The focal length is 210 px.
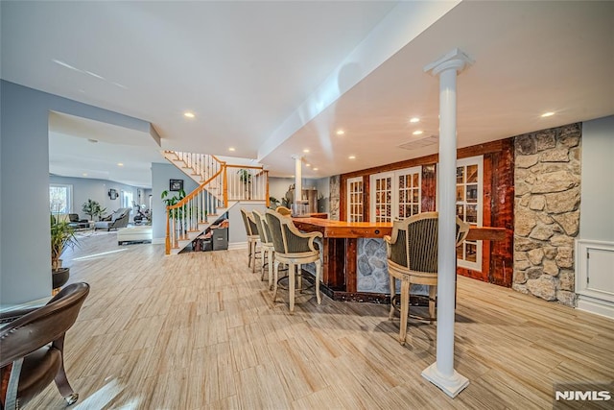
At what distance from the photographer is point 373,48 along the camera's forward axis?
5.06 feet

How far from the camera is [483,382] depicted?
1.47 metres

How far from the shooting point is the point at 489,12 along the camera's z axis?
1095mm

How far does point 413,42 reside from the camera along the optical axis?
1284mm

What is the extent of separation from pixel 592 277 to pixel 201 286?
494 cm

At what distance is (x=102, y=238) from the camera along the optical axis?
7.60 meters

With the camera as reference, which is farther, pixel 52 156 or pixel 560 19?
pixel 52 156

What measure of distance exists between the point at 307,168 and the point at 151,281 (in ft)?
14.3

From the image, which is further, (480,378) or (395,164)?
(395,164)

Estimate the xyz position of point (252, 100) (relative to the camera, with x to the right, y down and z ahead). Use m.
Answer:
(-0.67, -1.30, 2.63)

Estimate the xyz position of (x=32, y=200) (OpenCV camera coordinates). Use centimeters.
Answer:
(-313, -5, 242)

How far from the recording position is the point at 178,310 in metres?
2.46

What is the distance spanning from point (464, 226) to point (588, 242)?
198 centimetres

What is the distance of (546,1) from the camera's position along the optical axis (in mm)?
1055

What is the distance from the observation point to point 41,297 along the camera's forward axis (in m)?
2.49

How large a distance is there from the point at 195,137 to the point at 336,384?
14.4ft

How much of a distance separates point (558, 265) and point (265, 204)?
227 inches

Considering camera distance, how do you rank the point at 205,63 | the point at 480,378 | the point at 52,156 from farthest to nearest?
1. the point at 52,156
2. the point at 205,63
3. the point at 480,378

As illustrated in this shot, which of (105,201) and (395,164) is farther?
(105,201)

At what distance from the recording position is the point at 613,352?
1761 mm

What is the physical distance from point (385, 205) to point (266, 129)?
11.6ft

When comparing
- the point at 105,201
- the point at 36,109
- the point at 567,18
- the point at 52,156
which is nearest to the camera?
the point at 567,18

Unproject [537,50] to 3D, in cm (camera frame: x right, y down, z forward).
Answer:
(148, -99, 137)
